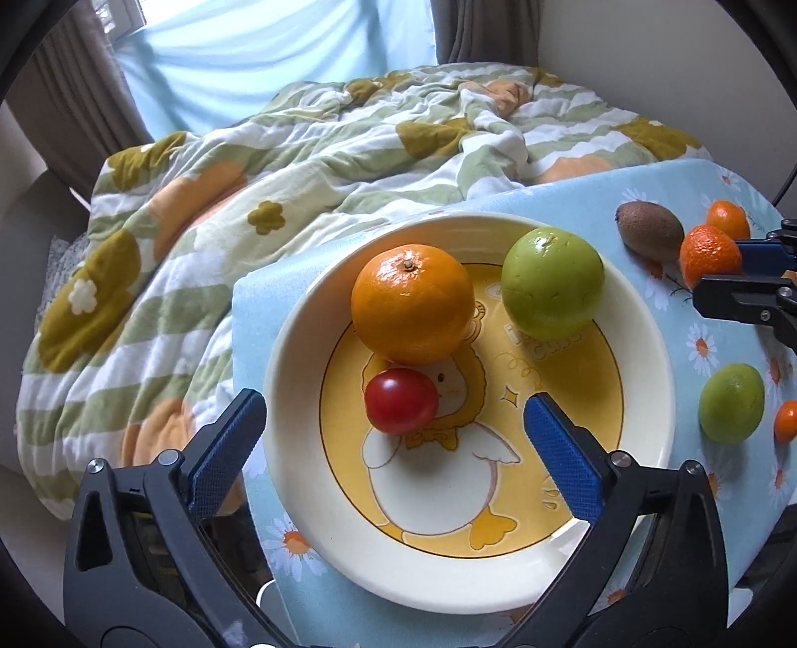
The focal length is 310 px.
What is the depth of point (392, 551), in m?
0.101
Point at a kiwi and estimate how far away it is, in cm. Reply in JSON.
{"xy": [651, 230], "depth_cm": 15.6}
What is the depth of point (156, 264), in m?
0.466
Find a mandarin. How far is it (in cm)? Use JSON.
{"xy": [413, 302], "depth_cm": 12.3}
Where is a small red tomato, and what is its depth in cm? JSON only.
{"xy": [402, 399], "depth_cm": 12.4}
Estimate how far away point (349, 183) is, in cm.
53.8
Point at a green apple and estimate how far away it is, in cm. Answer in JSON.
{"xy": [552, 275], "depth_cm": 12.0}
